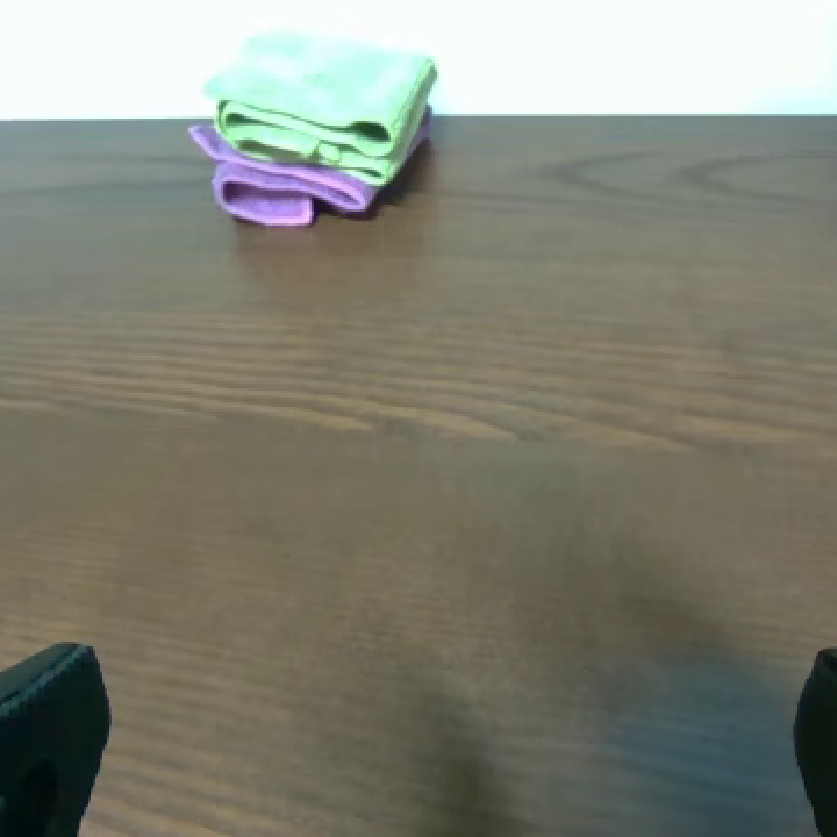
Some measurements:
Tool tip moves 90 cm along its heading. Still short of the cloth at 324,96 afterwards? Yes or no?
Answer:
No.
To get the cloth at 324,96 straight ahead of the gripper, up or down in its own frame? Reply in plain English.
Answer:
In the gripper frame, the vertical direction toward the cloth at 324,96 is up.
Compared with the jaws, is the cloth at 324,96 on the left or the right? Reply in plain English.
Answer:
Relative to the end effector, the cloth at 324,96 falls on the left.
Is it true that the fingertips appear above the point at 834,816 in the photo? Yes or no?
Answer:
Yes.
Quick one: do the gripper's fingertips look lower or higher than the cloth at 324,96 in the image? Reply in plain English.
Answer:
In the image, the gripper's fingertips appear lower than the cloth at 324,96.
